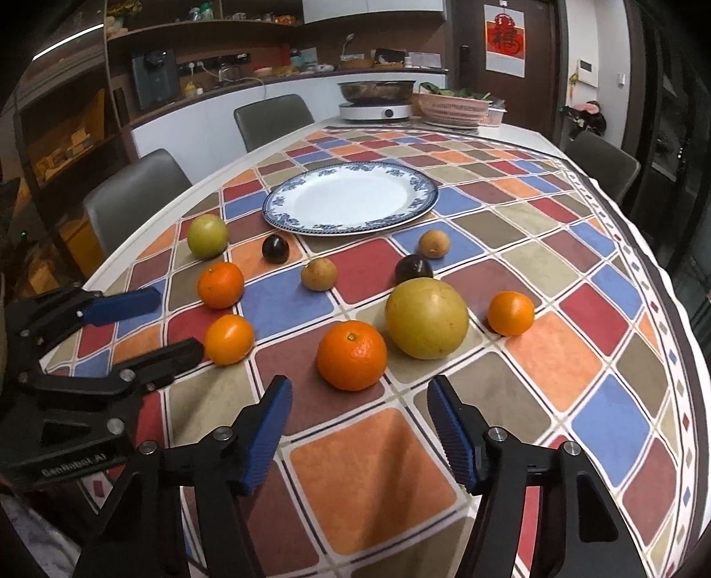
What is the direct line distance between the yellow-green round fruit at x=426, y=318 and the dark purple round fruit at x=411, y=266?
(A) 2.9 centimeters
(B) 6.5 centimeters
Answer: (B) 6.5 centimeters
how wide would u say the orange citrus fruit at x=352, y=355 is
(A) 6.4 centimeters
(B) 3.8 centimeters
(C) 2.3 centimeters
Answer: (B) 3.8 centimeters
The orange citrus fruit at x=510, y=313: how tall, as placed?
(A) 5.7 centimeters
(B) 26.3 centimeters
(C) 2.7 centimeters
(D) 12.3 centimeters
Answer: (C) 2.7 centimeters
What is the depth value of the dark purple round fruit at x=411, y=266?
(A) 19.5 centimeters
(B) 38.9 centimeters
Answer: (A) 19.5 centimeters
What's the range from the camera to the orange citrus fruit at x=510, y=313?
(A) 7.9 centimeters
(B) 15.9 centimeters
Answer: (B) 15.9 centimeters
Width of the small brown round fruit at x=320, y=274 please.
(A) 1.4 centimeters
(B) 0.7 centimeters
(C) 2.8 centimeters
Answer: (C) 2.8 centimeters
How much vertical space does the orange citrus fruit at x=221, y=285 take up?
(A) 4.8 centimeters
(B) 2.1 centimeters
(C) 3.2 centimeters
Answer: (C) 3.2 centimeters
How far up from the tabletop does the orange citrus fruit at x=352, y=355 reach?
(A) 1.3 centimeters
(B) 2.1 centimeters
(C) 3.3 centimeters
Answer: (C) 3.3 centimeters
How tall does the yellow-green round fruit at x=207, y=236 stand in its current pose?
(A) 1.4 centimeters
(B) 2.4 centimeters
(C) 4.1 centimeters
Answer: (C) 4.1 centimeters
